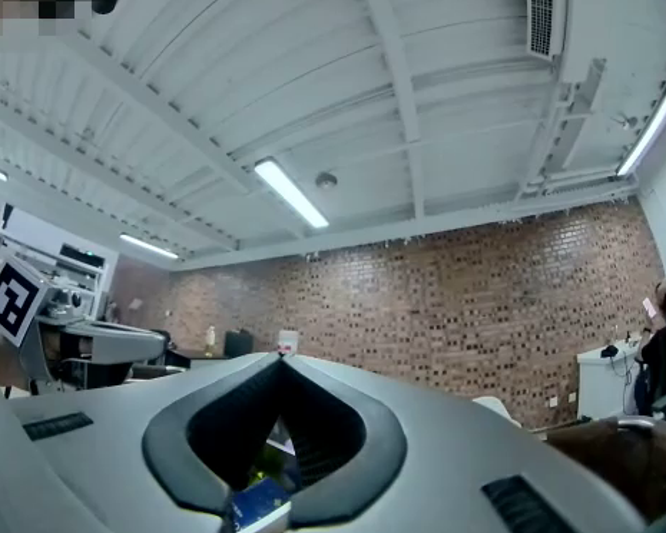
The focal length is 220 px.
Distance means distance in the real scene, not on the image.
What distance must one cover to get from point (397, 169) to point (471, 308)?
7.011 ft

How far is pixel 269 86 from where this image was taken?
5.047ft

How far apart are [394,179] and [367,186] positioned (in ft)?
1.31

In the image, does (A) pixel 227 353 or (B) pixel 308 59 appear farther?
(A) pixel 227 353

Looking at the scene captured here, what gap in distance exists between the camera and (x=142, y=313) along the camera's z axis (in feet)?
18.40

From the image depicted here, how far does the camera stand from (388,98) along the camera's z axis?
70.72 inches

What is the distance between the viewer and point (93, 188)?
2.33 meters

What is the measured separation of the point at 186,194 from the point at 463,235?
4466 millimetres

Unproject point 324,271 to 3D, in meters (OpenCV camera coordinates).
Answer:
(-0.149, 0.092, 3.877)

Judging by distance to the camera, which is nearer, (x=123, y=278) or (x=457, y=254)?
(x=457, y=254)

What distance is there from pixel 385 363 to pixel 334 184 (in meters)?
2.53

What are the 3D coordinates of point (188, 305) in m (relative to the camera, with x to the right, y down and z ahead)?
(-3.775, 1.128, 4.877)

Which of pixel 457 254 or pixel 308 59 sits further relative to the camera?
pixel 457 254

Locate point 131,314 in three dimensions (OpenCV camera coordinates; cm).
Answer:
(-739.8, 201.0, 581.2)

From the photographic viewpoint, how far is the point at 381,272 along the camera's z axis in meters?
3.53

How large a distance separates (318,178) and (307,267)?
204.4 cm

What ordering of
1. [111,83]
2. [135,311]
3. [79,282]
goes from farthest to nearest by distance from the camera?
[135,311]
[79,282]
[111,83]

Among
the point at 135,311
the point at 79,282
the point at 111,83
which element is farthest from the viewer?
the point at 135,311

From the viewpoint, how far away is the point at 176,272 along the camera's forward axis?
5.52 m

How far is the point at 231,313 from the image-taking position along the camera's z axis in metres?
4.32

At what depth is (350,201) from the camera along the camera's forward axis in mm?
3453

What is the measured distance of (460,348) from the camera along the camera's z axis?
9.296ft

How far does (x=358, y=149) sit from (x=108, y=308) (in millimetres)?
10918
